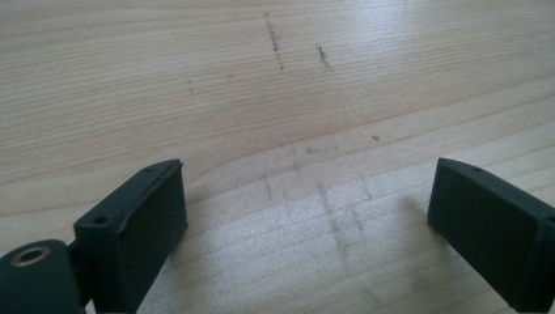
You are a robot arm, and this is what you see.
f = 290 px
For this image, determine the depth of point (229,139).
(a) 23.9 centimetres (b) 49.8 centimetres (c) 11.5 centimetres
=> (c) 11.5 centimetres
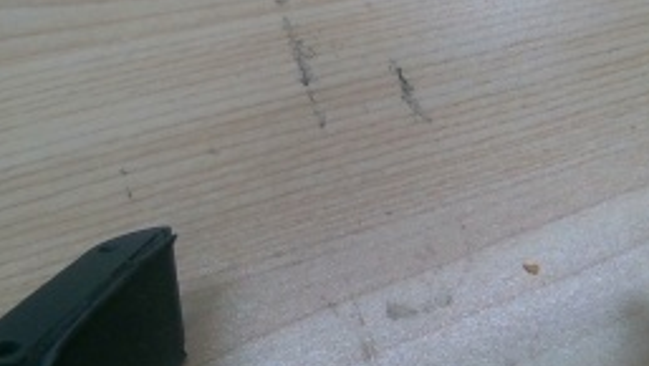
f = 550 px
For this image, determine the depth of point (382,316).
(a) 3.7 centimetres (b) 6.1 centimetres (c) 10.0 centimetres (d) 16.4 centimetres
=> (c) 10.0 centimetres
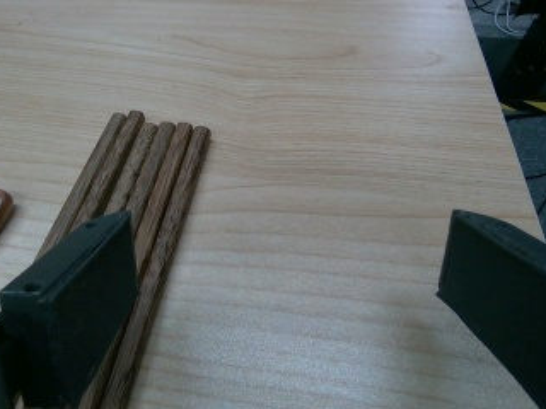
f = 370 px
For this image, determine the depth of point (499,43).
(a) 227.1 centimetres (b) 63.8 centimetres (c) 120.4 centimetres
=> (c) 120.4 centimetres
